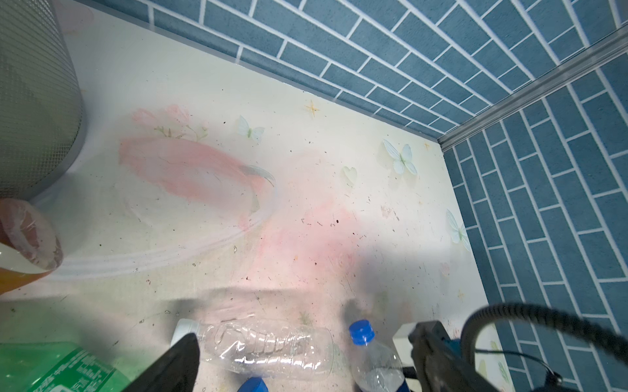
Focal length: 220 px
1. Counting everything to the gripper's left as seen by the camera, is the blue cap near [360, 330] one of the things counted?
no
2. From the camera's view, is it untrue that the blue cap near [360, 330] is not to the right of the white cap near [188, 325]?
yes
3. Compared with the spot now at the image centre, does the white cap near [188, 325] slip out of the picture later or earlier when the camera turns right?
earlier
